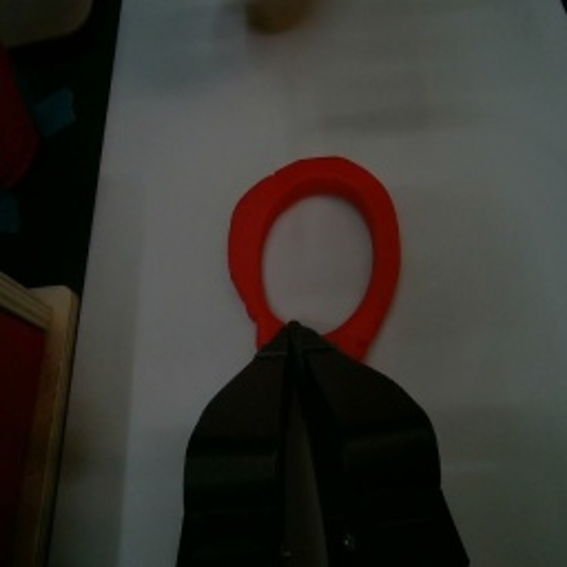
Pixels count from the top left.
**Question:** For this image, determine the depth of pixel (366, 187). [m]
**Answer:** 0.152

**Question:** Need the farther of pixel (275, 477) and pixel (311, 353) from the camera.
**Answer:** pixel (311, 353)

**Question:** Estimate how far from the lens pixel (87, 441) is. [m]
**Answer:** 0.139

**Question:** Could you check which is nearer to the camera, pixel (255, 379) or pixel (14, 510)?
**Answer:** pixel (255, 379)

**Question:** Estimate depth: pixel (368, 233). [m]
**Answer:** 0.152

